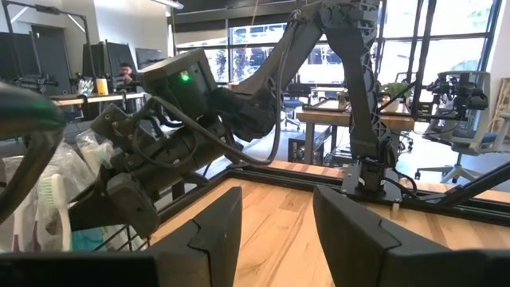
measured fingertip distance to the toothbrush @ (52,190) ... 0.244 meters
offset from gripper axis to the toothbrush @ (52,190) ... 0.204 meters left, 0.067 meters down
